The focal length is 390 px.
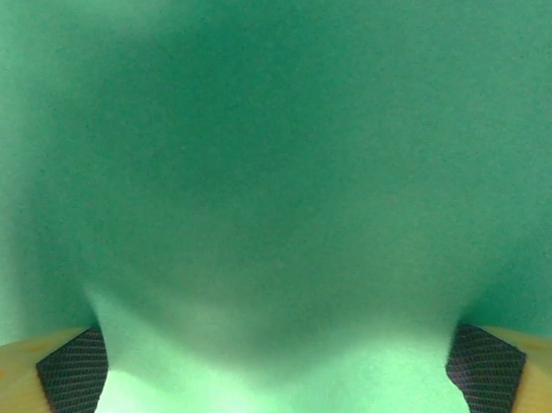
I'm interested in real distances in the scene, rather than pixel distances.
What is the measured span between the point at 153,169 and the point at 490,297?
0.080 meters

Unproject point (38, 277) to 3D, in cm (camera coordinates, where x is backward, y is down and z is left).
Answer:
(-8.7, 1.6, 5.4)

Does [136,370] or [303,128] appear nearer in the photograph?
[303,128]

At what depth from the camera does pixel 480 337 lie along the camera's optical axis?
3.26 inches

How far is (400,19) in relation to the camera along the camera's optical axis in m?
0.069

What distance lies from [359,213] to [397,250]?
1.2 centimetres

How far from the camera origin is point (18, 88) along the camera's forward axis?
2.89 inches

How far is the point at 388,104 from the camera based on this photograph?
0.074 meters

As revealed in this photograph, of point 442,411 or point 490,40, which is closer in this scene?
point 490,40

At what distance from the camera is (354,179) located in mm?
79

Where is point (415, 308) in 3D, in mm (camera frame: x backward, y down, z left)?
(-89, 23, -32)

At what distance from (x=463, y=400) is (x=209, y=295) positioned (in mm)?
70

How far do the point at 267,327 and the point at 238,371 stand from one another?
1.5 cm

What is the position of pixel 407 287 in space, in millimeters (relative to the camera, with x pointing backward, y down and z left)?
(-87, 18, -30)

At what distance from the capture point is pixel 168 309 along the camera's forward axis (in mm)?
90

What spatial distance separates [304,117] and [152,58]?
3.1cm

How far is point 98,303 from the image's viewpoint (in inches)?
3.52

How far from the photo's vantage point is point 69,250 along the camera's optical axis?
0.085 metres

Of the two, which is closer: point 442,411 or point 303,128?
point 303,128

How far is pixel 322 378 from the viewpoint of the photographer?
9.6 cm
